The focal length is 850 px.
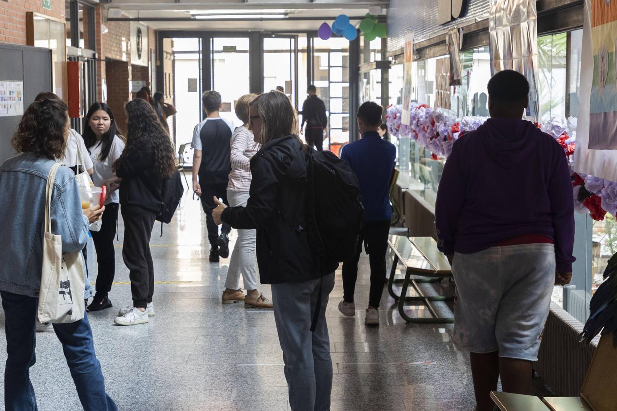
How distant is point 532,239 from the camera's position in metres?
3.42

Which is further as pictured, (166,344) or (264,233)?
(166,344)

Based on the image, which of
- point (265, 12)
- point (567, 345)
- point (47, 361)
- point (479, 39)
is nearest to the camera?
point (567, 345)

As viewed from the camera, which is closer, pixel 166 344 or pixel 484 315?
pixel 484 315

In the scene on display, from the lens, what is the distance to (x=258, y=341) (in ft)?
18.0

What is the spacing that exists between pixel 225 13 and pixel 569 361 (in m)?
11.8

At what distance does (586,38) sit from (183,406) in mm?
2689

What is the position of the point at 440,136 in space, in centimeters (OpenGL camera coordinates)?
(118, 62, -757)

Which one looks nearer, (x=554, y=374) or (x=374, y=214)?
(x=554, y=374)

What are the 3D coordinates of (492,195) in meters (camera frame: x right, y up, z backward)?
(0.74, 0.04, -3.43)

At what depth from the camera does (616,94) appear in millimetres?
3701

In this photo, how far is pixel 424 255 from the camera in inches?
243

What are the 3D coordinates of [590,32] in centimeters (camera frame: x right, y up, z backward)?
(132, 81, -396)

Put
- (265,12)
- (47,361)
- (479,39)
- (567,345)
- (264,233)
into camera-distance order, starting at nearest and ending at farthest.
(264,233) < (567,345) < (47,361) < (479,39) < (265,12)

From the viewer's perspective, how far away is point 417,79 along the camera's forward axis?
32.1ft

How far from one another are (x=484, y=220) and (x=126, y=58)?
41.7 ft

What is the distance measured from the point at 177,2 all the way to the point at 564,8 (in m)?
9.22

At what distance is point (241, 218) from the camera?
3476 mm

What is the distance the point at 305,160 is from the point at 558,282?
1.20m

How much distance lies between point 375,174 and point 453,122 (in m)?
2.00

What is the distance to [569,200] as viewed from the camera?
3.47 meters

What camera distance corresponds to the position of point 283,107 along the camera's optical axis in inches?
144

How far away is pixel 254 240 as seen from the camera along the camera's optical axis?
6.41 metres
